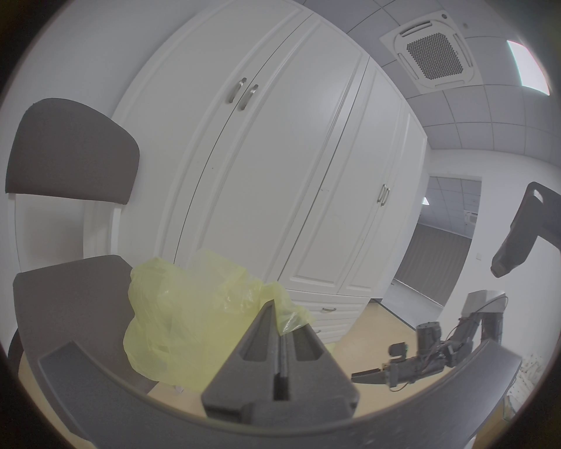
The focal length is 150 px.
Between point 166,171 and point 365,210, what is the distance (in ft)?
2.743

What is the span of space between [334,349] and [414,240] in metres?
6.379

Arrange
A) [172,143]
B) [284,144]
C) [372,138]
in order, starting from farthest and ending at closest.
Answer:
[372,138], [284,144], [172,143]

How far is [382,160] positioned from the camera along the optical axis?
0.660 meters

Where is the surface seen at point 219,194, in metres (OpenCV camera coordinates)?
(-0.192, -0.095, 0.451)

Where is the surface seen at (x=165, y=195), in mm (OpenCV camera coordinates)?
(-353, -90, 391)

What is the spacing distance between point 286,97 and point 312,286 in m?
0.793

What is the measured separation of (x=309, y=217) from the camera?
0.584 m

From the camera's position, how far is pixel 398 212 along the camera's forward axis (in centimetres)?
81.5

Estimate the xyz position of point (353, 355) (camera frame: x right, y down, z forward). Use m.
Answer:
(0.541, 0.971, 0.835)

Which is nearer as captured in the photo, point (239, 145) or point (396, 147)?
point (239, 145)

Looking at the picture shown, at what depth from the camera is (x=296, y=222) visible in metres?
0.568

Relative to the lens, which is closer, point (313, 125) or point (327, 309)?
point (313, 125)

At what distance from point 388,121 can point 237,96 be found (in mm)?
792

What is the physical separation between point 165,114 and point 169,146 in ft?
0.356

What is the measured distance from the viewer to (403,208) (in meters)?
0.830

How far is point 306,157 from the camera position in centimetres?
51.9

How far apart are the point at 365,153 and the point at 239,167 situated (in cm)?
57.2

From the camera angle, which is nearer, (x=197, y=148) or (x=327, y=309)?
(x=197, y=148)

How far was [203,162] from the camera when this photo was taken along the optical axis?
409 mm

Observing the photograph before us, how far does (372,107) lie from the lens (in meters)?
0.565

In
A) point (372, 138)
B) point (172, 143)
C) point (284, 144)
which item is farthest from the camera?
point (372, 138)

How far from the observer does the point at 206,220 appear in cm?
45.6
